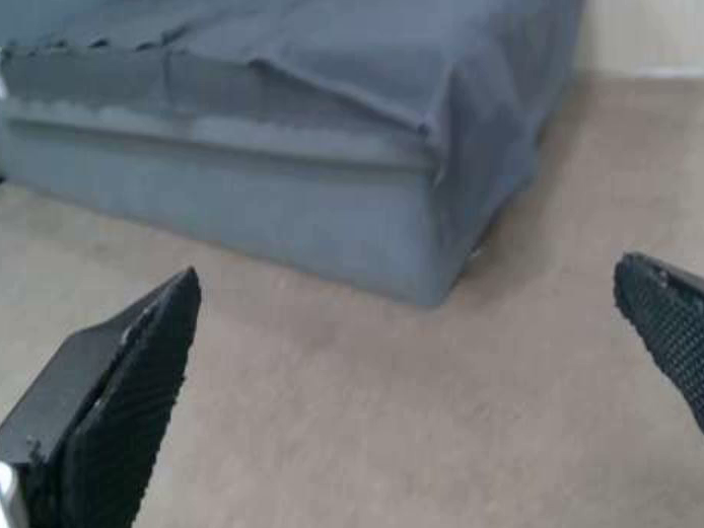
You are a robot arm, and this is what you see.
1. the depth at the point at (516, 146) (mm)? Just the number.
593
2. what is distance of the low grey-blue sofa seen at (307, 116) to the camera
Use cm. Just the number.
63.6
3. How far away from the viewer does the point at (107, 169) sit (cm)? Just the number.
109.5
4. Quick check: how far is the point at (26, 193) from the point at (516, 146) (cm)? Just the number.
131.7
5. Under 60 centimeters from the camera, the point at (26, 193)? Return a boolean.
false
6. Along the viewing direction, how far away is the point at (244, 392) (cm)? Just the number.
66.6
